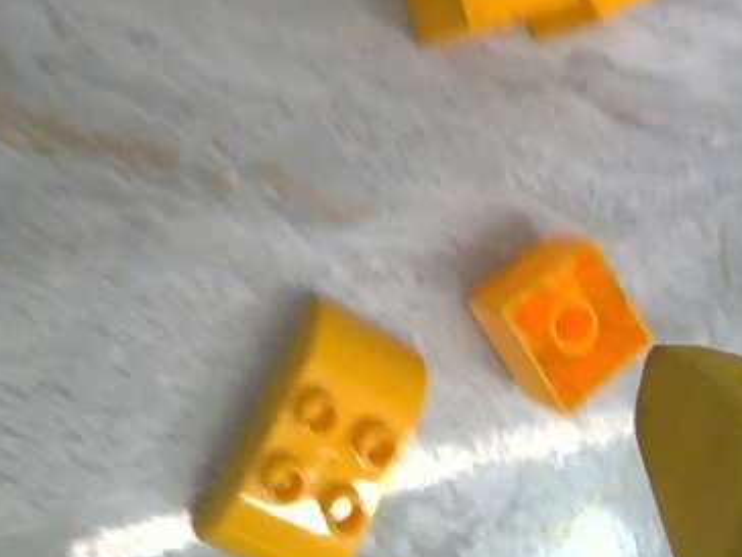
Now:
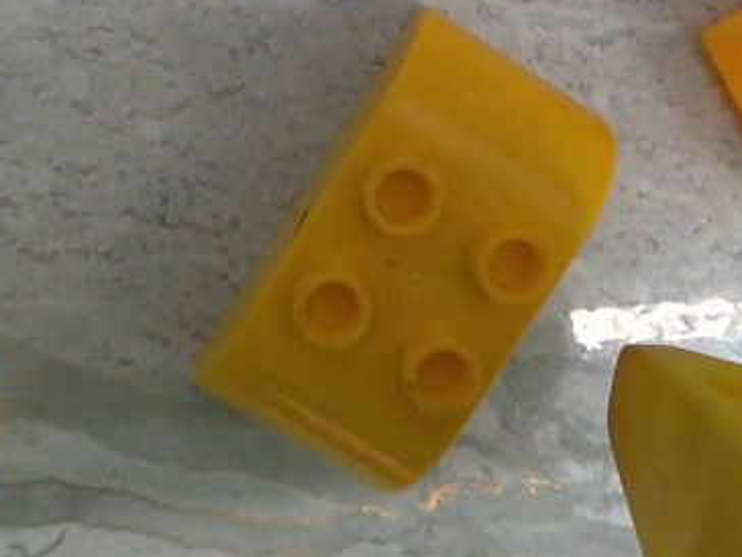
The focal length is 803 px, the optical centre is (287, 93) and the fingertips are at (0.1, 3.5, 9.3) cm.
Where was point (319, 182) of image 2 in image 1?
[263, 404]
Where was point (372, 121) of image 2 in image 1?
[292, 366]
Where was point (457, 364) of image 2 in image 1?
[353, 508]
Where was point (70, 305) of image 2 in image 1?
[115, 500]
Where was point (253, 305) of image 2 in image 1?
[230, 485]
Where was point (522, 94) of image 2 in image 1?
[375, 347]
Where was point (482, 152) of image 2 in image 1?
[357, 385]
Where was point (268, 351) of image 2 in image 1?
[240, 513]
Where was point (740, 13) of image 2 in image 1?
[485, 288]
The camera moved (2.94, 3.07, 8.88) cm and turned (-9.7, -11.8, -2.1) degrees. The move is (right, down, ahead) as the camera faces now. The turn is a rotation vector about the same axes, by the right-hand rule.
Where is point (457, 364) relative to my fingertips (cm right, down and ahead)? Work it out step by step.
Same point in image 1: (353, 508)
Lens distortion: small
Corrected for the turn = (353, 508) rotated by (9.7, 11.8, 2.1) degrees = (502, 364)
Shift in x = 502 - 457 = 45 px
Pixels from centre = 502 - 287 = 215 px
Depth = (focal length · move right - pixels from centre · move ahead) / shift = (803 · 2.94 - 215 · 8.88) / 45 = (2360.82 - 1909.2) / 45 = 451.62 / 45 = 10.0 cm
Right of the camera = (x - centre x) · depth / focal length = (457 - 287) · 10.0 / 803 = 2.1 cm
Down from the camera = (y - centre y) · depth / focal length = (364 - 93) · 10.0 / 803 = 3.4 cm
Offset = (right, down, depth) - fingertips = (2.1, 3.4, 10.0) - (0.1, 3.5, 9.3) = (2.0, -0.1, 0.7) cm
Would the fingertips close on that exact spot? maybe
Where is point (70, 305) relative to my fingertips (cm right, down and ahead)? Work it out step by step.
Same point in image 1: (115, 500)
Lens distortion: small
Corrected for the turn = (115, 500) rotated by (9.7, 11.8, 2.1) degrees = (278, 331)
Shift in x = 278 - 70 = 208 px
Pixels from centre = 278 - 287 = -9 px
Depth = (focal length · move right - pixels from centre · move ahead) / shift = (803 · 2.94 - (-9) · 8.88) / 208 = (2360.82 - (-79.92)) / 208 = 2440.74 / 208 = 11.7 cm
Right of the camera = (x - centre x) · depth / focal length = (70 - 287) · 11.7 / 803 = -3.2 cm
Down from the camera = (y - centre y) · depth / focal length = (305 - 93) · 11.7 / 803 = 3.1 cm
Offset = (right, down, depth) - fingertips = (-3.2, 3.1, 11.7) - (0.1, 3.5, 9.3) = (-3.3, -0.4, 2.4) cm
Would the fingertips close on that exact spot? no
